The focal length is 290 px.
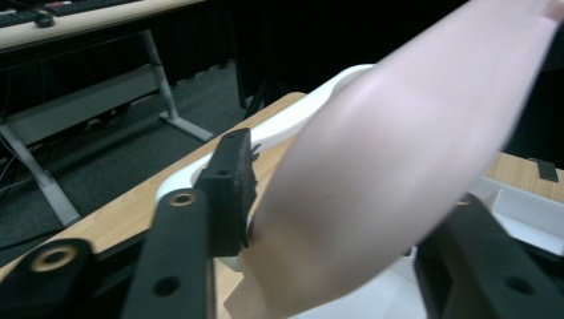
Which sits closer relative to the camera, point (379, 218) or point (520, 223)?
point (379, 218)

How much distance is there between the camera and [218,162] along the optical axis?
0.089 meters

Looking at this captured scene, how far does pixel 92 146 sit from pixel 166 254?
2005 mm

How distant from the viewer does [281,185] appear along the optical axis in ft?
0.251

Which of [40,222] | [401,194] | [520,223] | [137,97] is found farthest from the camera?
[137,97]

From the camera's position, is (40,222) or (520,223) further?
(40,222)

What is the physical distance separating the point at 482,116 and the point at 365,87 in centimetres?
2.7

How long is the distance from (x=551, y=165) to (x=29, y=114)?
1789mm

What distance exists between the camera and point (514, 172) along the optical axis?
0.434 meters

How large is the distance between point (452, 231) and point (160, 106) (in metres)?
2.247

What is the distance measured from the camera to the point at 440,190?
63 mm

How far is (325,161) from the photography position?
0.069m

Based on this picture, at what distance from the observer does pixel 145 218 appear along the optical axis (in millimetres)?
399

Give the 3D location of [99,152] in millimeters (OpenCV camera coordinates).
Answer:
(-1062, -40, 1673)

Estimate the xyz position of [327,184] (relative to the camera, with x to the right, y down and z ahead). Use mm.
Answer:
(11, 6, 69)

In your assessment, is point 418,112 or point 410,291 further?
point 410,291

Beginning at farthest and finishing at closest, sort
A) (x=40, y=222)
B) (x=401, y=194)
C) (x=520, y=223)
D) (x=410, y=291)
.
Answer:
(x=40, y=222) → (x=520, y=223) → (x=410, y=291) → (x=401, y=194)

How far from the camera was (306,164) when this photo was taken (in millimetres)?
72

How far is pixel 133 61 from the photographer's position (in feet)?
6.260

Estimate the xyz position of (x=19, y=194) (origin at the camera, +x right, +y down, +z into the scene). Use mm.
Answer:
(-1290, 177, 1410)

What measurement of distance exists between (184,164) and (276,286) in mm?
433

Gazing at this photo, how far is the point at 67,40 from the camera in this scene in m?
0.905

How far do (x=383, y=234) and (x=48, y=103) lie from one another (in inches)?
68.50
